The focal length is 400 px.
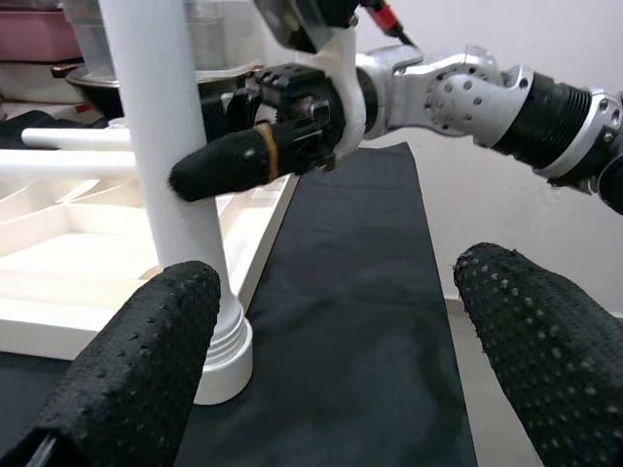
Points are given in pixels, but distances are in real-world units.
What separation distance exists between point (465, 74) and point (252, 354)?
0.236 meters

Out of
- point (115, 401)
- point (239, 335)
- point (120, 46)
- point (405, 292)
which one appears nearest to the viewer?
point (115, 401)

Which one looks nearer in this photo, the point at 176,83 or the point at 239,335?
the point at 176,83

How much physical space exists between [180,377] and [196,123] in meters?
0.138

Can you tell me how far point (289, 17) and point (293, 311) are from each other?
0.213 metres

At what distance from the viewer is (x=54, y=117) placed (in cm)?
79.9

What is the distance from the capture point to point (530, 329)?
2.87 inches

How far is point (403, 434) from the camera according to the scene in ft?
0.776

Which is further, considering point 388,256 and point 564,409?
point 388,256

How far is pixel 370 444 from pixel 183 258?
152 mm

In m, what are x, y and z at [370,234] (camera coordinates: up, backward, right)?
(0.001, -0.438, 0.065)

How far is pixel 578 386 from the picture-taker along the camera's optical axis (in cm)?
6.2

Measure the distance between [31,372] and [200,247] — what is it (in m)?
0.161

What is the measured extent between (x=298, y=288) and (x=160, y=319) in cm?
28.1

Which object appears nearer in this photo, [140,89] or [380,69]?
[140,89]

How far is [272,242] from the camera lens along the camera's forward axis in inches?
15.90

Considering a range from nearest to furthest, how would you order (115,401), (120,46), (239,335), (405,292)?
(115,401) < (120,46) < (239,335) < (405,292)

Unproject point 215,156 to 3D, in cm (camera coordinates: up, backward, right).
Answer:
(3.7, -18.0, -4.4)

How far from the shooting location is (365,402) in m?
0.254

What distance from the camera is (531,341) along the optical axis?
7.2 cm

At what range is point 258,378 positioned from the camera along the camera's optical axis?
0.265 metres

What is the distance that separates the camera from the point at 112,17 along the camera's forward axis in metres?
0.156

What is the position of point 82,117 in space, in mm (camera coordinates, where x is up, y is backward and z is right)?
(245, -805, -472)
